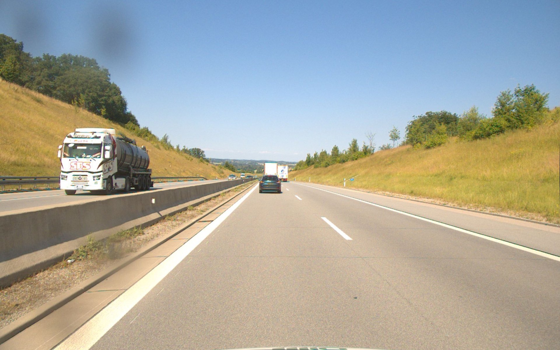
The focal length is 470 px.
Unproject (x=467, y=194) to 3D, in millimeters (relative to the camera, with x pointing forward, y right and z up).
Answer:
(27719, 10765, -1222)

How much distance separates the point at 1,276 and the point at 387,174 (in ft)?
169

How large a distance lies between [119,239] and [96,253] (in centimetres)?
159

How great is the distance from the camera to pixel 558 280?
7.06 meters

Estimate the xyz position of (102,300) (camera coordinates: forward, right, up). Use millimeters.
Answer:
(5794, -2245, -1501)

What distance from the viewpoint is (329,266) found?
7797 mm

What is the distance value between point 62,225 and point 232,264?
9.55 ft

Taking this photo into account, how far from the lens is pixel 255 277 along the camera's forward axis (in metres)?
7.03

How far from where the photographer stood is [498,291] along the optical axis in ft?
20.5

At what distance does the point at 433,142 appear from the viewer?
61.0 m

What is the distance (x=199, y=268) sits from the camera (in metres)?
7.64

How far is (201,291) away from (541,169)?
22.7 meters

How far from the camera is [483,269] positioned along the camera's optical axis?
7.82m

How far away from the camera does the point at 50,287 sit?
6.17 m

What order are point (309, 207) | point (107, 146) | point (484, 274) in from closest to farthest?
1. point (484, 274)
2. point (309, 207)
3. point (107, 146)

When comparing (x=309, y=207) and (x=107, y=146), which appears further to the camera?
(x=107, y=146)

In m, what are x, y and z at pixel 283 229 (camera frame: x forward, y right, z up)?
(13.20, -0.04, -1.53)

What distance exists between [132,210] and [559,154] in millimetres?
22666

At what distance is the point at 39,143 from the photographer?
52.2 metres

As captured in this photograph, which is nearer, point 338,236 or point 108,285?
point 108,285

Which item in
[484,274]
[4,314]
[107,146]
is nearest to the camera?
[4,314]

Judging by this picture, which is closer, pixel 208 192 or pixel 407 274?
pixel 407 274

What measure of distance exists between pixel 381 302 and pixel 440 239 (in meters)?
6.20
